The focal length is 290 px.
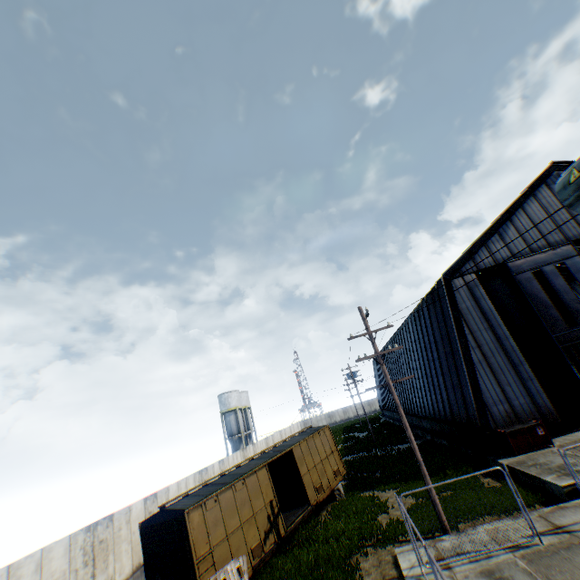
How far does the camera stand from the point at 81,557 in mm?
12234

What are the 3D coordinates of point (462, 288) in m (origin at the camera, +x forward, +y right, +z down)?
(20.28, 12.07, -0.10)

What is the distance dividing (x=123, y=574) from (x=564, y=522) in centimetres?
1857

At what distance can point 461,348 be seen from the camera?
746 inches

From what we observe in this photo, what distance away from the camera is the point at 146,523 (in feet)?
40.7

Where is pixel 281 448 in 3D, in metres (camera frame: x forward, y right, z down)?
(17.72, -0.53, 9.66)

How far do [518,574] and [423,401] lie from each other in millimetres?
21348

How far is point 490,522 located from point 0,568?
17209mm

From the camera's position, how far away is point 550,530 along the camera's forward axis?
9.43 m

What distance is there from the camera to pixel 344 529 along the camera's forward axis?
1323 cm

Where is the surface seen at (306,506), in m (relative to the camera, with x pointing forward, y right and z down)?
(16.23, 0.94, 12.10)

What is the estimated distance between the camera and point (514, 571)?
816cm

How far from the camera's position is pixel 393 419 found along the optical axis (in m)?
46.8

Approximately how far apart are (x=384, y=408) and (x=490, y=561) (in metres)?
48.2

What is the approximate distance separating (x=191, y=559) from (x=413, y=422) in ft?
97.8

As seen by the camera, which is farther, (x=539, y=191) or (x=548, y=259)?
(x=539, y=191)

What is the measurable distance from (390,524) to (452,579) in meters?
5.21

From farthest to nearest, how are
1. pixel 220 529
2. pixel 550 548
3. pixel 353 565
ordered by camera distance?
pixel 220 529 → pixel 353 565 → pixel 550 548

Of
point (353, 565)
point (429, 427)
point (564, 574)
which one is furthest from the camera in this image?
point (429, 427)

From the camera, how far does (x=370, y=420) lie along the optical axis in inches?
2375

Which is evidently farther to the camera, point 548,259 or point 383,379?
point 383,379

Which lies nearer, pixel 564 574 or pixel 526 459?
pixel 564 574

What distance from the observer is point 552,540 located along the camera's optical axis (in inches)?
352
